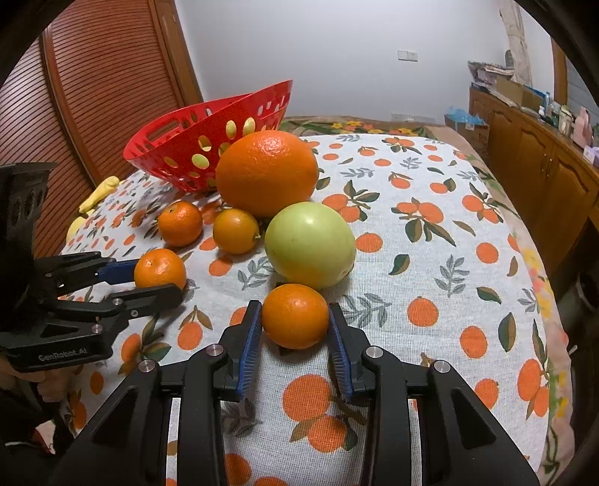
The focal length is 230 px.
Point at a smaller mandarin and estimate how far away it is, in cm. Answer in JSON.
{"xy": [295, 316], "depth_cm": 10.3}
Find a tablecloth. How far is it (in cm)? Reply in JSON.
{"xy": [431, 262], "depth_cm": 14.0}
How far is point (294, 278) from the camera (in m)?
0.128
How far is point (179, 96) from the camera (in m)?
0.996
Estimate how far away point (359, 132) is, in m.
1.023
